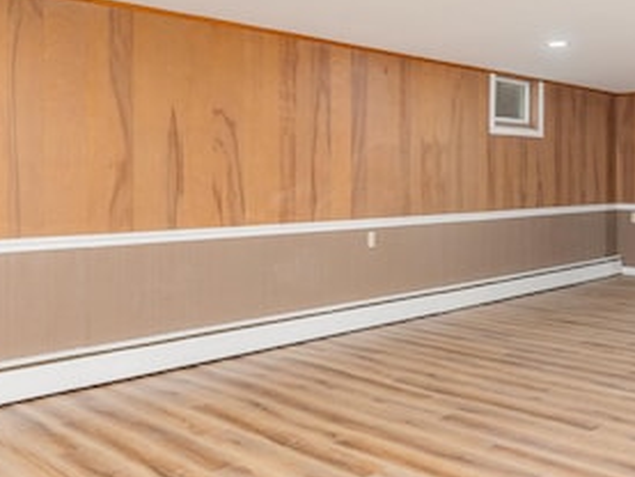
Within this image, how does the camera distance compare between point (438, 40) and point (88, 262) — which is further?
point (438, 40)

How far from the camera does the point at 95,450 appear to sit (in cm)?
361

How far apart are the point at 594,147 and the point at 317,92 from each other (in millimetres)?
4518

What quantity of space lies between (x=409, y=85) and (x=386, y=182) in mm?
910

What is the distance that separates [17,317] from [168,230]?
107 cm

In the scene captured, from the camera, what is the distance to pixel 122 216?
479cm

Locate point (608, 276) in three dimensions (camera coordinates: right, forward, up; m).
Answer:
(3.59, 9.05, -0.46)

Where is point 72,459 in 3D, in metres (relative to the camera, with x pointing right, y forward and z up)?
(-1.08, 3.50, -0.98)

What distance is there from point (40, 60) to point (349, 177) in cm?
259

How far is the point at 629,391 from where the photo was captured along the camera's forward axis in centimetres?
437

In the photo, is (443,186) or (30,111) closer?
(30,111)

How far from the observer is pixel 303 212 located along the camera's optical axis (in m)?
5.79

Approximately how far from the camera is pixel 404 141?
656 centimetres

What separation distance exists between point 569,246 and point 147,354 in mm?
5420

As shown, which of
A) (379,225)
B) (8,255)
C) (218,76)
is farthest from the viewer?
(379,225)

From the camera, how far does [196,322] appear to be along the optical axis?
17.0 ft

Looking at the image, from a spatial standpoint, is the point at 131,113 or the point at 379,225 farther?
the point at 379,225

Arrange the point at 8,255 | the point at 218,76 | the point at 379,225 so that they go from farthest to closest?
the point at 379,225 > the point at 218,76 > the point at 8,255

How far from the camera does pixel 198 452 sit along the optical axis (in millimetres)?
3553

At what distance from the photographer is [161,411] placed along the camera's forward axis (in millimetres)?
4173

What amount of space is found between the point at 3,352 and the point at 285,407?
160 cm

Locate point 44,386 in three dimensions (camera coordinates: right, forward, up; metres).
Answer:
(-1.55, 4.48, -0.84)

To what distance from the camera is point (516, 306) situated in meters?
7.23
